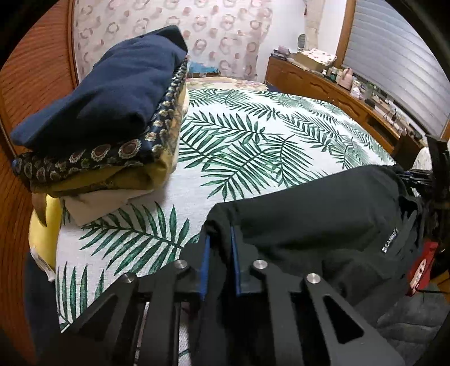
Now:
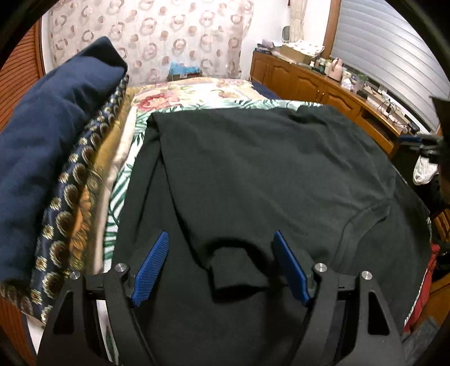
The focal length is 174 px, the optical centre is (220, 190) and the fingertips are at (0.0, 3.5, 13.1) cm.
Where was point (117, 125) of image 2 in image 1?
[183, 88]
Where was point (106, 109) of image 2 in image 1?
[179, 74]
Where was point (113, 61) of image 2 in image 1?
[179, 44]
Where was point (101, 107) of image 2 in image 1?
[176, 72]
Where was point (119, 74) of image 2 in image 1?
[184, 54]
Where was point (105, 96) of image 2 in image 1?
[177, 66]
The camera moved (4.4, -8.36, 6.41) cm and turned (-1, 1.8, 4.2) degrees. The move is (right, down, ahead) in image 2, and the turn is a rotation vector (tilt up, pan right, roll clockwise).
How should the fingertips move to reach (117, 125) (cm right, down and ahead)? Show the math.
Same point in image 1: (183, 88)
Lens distortion: too large to triangulate
Depth ≈ 16.8 cm
Right of the camera ≈ -12.1 cm
Down from the camera ≈ -7.6 cm
Offset = (right, down, depth) - fingertips = (-12.1, -7.6, 16.8) - (0.0, 3.5, 13.1) = (-12.1, -11.1, 3.7) cm
Between the fingers? no
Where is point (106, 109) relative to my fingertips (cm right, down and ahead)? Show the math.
Same point in image 1: (179, 74)
Lens distortion: too large to triangulate
Depth ≈ 14.5 cm
Right of the camera ≈ -12.5 cm
Down from the camera ≈ -8.9 cm
Offset = (right, down, depth) - fingertips = (-12.5, -8.9, 14.5) - (0.0, 3.5, 13.1) = (-12.5, -12.4, 1.4) cm
Between the fingers? no
